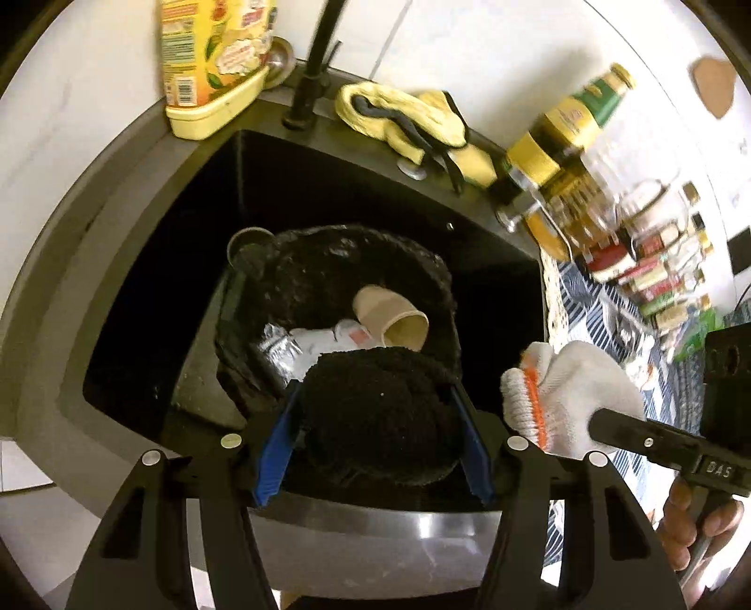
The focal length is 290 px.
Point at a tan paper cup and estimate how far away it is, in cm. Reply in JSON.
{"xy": [384, 312], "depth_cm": 32.5}
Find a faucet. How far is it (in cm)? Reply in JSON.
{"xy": [314, 83], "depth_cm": 22.0}
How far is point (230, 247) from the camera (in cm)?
35.8
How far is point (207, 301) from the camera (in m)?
0.346
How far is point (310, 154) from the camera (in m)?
0.273
